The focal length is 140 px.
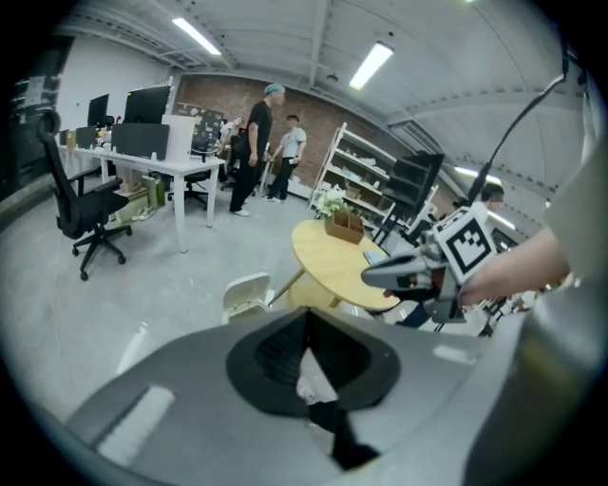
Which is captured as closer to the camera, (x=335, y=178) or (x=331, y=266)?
(x=331, y=266)

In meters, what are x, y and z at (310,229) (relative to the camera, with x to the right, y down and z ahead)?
(0.026, -0.035, 0.722)

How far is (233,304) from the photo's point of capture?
0.51 m

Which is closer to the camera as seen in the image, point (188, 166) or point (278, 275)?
point (188, 166)

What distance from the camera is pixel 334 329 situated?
7.7 centimetres

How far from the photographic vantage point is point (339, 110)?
2.77 metres

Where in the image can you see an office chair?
[88,210]

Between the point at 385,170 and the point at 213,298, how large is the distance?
4384 mm

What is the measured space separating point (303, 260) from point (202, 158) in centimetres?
124.3

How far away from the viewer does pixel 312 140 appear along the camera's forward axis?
3121 millimetres

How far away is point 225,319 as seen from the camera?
0.49 metres

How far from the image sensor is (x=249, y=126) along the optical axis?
4.225 feet

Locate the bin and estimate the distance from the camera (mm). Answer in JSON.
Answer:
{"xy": [245, 293], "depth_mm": 505}

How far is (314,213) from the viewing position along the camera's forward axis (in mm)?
3251

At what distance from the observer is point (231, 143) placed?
2017 mm

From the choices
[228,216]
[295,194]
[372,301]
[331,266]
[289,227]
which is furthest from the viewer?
[295,194]

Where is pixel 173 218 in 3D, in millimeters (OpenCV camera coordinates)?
(-1533, -200, 1317)

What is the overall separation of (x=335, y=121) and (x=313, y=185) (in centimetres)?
174.1

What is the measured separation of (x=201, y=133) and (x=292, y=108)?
299.5cm
